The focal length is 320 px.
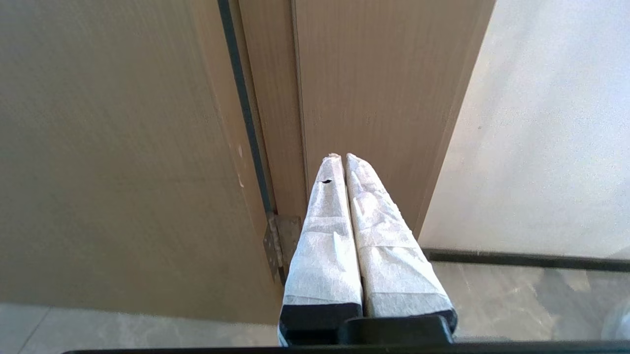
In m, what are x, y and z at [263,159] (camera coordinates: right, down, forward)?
(-0.077, -0.033, 0.463)

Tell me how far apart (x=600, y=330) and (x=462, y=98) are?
751mm

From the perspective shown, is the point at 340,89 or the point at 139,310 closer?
the point at 340,89

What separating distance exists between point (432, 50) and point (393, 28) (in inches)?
1.84

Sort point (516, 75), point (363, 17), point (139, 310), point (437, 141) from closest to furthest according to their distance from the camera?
point (363, 17) < point (437, 141) < point (516, 75) < point (139, 310)

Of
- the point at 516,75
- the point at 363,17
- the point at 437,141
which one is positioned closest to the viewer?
the point at 363,17

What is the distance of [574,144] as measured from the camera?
58.5 centimetres

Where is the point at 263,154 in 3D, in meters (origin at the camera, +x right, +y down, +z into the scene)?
(-0.075, -0.039, 0.458)

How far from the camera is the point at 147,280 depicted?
628 mm

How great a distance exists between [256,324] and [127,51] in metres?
0.645

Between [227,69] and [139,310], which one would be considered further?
[139,310]

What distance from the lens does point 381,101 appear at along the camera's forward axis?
0.372 metres

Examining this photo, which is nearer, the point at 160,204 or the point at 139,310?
the point at 160,204

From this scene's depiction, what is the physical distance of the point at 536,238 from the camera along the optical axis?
0.797 meters

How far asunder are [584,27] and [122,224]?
0.731m

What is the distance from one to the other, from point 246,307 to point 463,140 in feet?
1.815

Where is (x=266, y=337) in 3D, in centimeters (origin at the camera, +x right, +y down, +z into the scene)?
(-11.4, 35.8, 73.5)

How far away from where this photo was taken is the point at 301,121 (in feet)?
1.337

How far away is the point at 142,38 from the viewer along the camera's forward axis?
0.284 metres

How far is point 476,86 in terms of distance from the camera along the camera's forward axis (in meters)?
0.520

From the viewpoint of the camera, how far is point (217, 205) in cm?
44.2

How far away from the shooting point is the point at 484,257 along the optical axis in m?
0.866

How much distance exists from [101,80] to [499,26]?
0.507 metres
